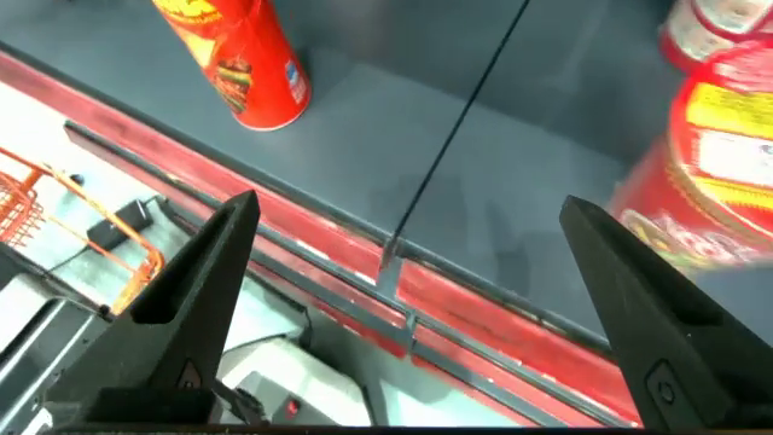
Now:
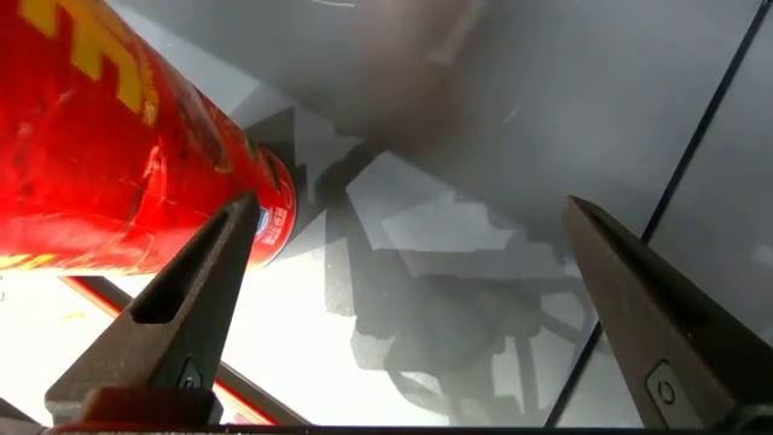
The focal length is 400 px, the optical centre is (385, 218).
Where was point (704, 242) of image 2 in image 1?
[528, 77]
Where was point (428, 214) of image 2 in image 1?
[361, 76]
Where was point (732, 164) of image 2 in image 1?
[544, 37]
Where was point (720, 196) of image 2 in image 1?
[537, 53]
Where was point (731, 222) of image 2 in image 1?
[543, 66]
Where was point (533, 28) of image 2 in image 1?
out of view
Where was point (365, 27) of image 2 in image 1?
out of view
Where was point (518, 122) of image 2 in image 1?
[416, 25]
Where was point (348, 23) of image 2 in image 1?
out of view
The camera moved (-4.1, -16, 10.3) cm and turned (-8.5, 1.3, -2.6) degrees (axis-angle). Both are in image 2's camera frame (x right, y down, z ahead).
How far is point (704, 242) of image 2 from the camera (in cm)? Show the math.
Match in image 1: (528, 77)
Lens distortion: small
With the camera's turn undone = (528, 77) rotated by (8.5, -1.3, 2.6) degrees = (535, 15)
Shift in y = 15 − 242 = -227 px
Pixels from centre = 15 − 218 = -203 px
Depth = (focal length × move down − pixels from centre × move ahead) ÷ shift = (400 × (-16) − (-203) × 10.3) ÷ (-227) = (-6400 − (-2090.9)) ÷ (-227) = -4309.1 ÷ (-227) = 19.0 cm
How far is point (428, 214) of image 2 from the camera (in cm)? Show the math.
Match in image 1: (361, 76)
Lens distortion: small
With the camera's turn undone = (361, 76) rotated by (8.5, -1.3, 2.6) degrees = (358, 3)
Shift in y = 3 − 214 = -211 px
Pixels from centre = 3 − 218 = -215 px
Depth = (focal length × move down − pixels from centre × move ahead) ÷ shift = (400 × (-16) − (-215) × 10.3) ÷ (-211) = (-6400 − (-2214.5)) ÷ (-211) = -4185.5 ÷ (-211) = 19.8 cm
